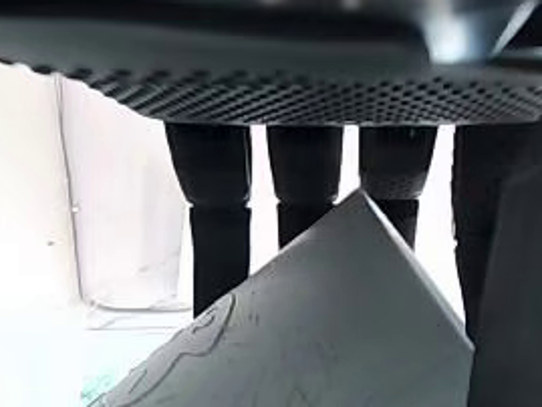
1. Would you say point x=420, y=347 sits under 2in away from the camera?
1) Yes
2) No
2
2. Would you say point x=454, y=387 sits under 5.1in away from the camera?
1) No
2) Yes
2
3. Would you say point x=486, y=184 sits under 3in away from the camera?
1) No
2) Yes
1
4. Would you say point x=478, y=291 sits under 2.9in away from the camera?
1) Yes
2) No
2
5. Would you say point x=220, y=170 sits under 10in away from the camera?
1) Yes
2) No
1
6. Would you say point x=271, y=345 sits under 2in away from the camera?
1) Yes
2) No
2
